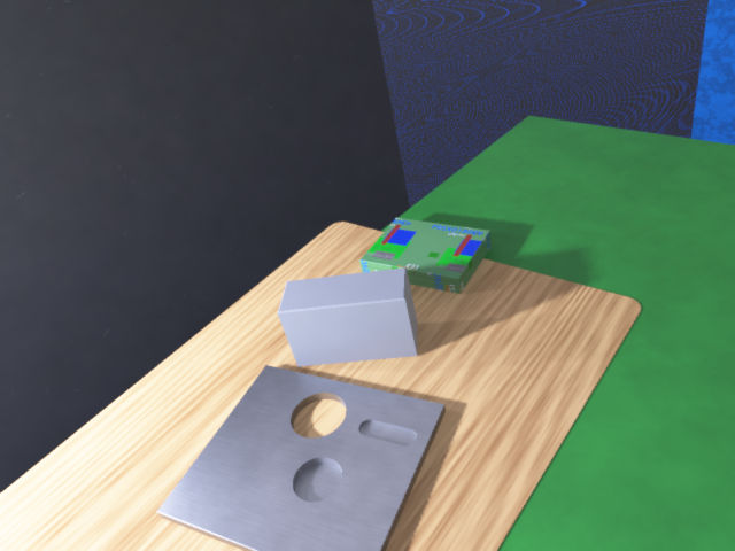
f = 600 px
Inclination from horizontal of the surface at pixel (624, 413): 0°
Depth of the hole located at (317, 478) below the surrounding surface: 0.3 inches
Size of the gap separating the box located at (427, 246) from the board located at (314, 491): 6.2 inches
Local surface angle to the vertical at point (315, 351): 0°
